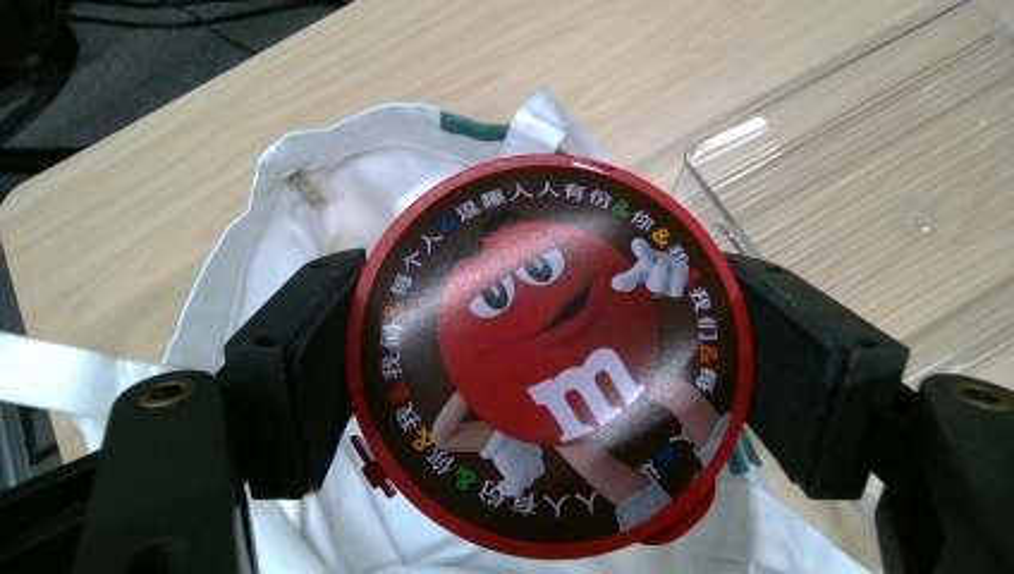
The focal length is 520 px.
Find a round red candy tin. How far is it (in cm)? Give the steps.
Location: (551, 352)
Endpoints: (347, 356), (749, 356)
Span in the image = 749 - 347 = 402 px
Physical span ≈ 5.7 cm
Distance from the camera = focal length · physical span / span in the image = 520 · 5.7 / 402 = 7.4 cm
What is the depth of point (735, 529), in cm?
16.9
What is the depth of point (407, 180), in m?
0.271
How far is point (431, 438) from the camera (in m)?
0.069
